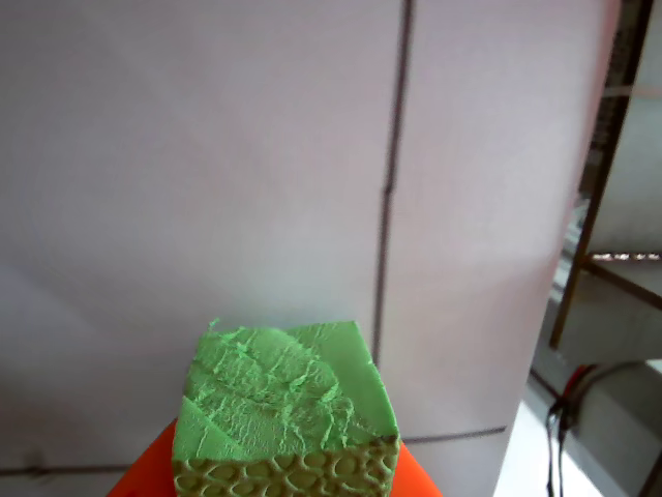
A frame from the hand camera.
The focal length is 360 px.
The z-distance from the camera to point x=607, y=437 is 173 millimetres.
